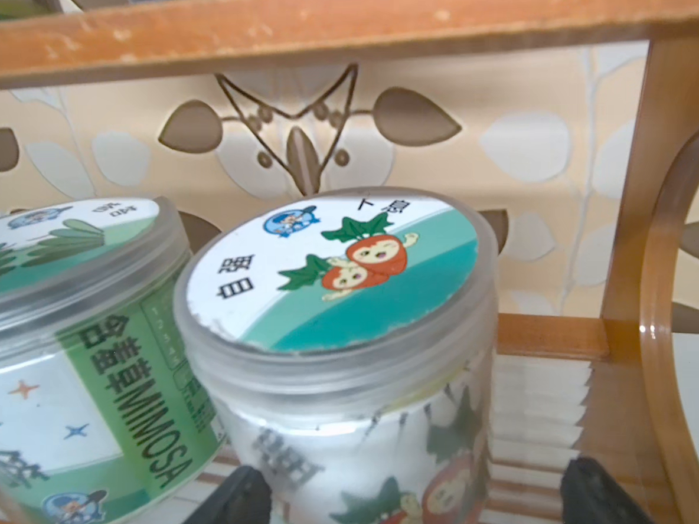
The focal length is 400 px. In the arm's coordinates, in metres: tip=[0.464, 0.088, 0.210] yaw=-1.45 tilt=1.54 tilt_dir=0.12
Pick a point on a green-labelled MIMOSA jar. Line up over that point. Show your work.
Green-labelled MIMOSA jar: pixel (36, 346)
Spot straight below the gripper: (410, 488)
Gap right in the picture ~ -0.096 m
Gap up in the picture ~ 0.022 m
Picture right, in the arm's axes = (cos(yaw), sin(yaw)) = (cos(-1.45), sin(-1.45)) = (0.121, -0.993)
Picture up, in the arm's axes = (-sin(yaw), cos(yaw)) = (0.993, 0.121)
Move = gap right * picture right + gap up * picture up = -0.096 * (0.121, -0.993) + 0.022 * (0.993, 0.121) = (0.010, 0.098) m
Target = tip + move = (0.464, 0.088) + (0.010, 0.098) = (0.474, 0.186) m
Length of the move = sqrt(0.010**2 + 0.098**2) = 0.099 m
Lined up to begin with (within 0.02 m)? 0.099 >= 0.02, so no
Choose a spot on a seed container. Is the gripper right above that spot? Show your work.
Seed container: pixel (340, 297)
Spot straight below the gripper: (410, 488)
Gap right in the picture ~ -0.012 m
Gap up in the picture ~ 0.018 m
Picture right, in the arm's axes = (cos(yaw), sin(yaw)) = (cos(-1.45), sin(-1.45)) = (0.121, -0.993)
Picture up, in the arm's axes = (-sin(yaw), cos(yaw)) = (0.993, 0.121)
Move = gap right * picture right + gap up * picture up = -0.012 * (0.121, -0.993) + 0.018 * (0.993, 0.121) = (0.016, 0.014) m
Target = tip + move = (0.464, 0.088) + (0.016, 0.014) = (0.480, 0.102) m
Length of the move = sqrt(0.016**2 + 0.014**2) = 0.021 m
Lined up (within 0.02 m)? 0.021 >= 0.02, so no
